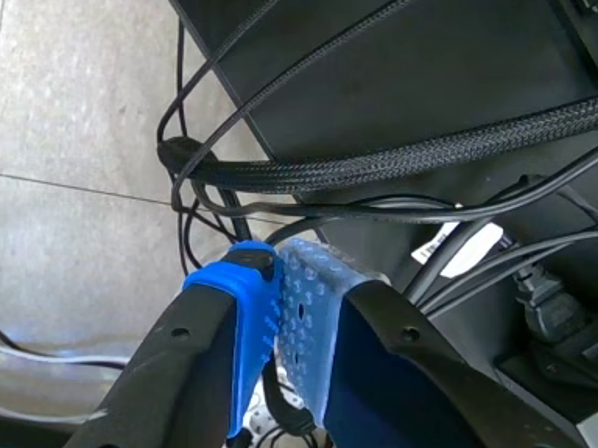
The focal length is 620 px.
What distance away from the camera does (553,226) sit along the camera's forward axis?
0.318 metres

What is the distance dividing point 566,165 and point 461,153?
56mm

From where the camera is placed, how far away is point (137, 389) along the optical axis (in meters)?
0.073

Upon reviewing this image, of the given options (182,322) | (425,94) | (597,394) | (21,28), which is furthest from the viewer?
(21,28)

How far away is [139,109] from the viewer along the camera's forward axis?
80.2 cm

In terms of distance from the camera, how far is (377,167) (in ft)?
0.982

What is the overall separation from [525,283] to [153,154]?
1.962 feet

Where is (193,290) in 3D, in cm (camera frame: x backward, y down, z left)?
(-9.8, 1.1, 1.7)

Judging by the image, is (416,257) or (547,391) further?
(416,257)

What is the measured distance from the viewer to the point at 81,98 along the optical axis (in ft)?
2.597

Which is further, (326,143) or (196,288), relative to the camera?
(326,143)

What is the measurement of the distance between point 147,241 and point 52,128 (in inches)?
7.80

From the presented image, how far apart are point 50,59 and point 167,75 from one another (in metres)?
0.156

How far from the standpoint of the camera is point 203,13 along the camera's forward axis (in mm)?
303

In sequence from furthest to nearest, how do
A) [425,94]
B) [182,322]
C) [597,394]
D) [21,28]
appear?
[21,28] > [425,94] > [597,394] > [182,322]

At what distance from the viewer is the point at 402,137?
0.323 metres

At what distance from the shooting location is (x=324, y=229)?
12.91 inches

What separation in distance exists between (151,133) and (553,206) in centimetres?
59.8

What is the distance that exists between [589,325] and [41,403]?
0.752 meters

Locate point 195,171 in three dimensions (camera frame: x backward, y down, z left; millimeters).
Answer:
(-336, -29, 58)

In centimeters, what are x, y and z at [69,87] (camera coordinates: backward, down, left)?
(-78.8, -18.1, 30.5)

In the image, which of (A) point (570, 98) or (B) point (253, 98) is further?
(A) point (570, 98)

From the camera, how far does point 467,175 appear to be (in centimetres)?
31.2
